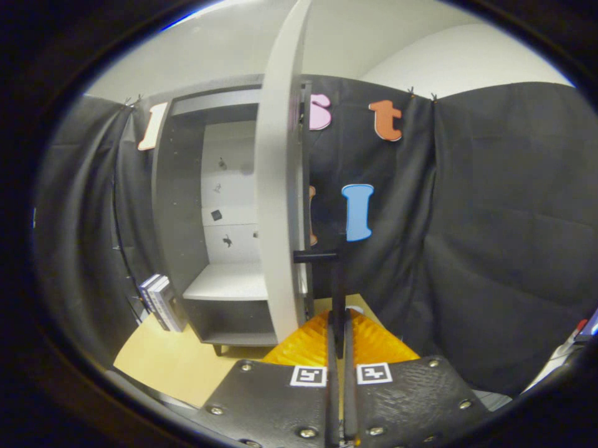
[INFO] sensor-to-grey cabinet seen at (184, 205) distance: 591 mm
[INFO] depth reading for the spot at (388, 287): 1004 mm
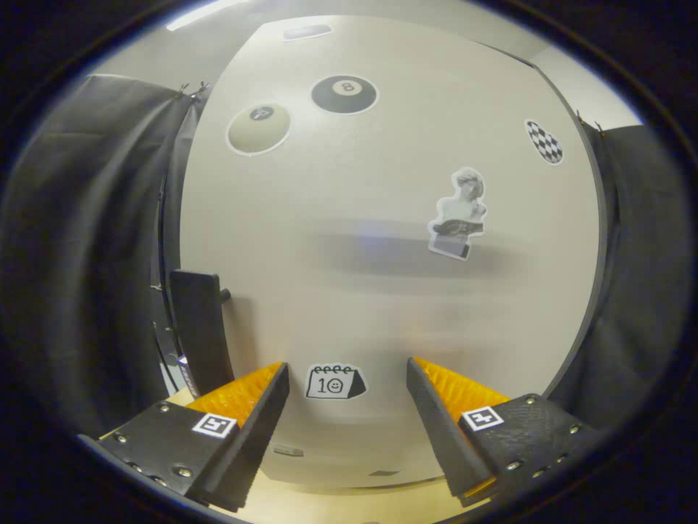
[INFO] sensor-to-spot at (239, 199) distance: 134 mm
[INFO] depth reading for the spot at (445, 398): 89 mm
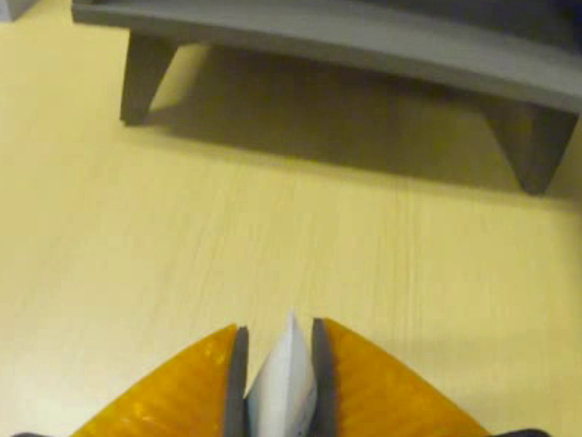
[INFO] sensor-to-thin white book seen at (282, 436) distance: 97 mm
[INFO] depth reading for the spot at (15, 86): 368 mm
